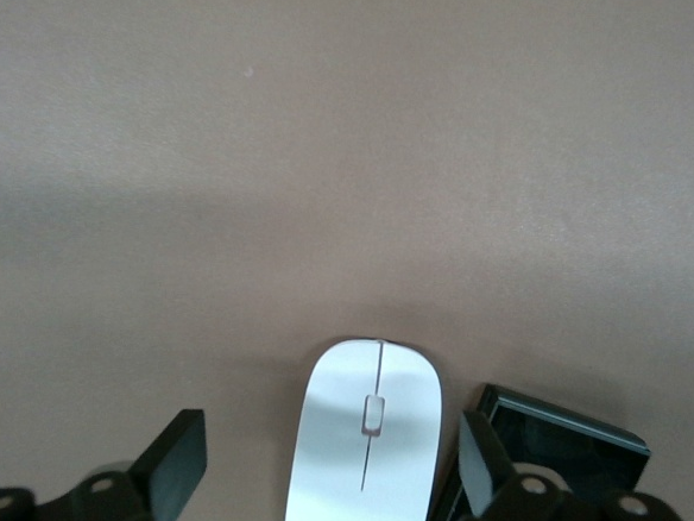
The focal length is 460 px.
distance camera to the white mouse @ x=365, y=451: 176 millimetres
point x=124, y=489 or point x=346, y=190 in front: point x=124, y=489
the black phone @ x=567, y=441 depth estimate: 186 millimetres
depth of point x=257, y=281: 194 millimetres
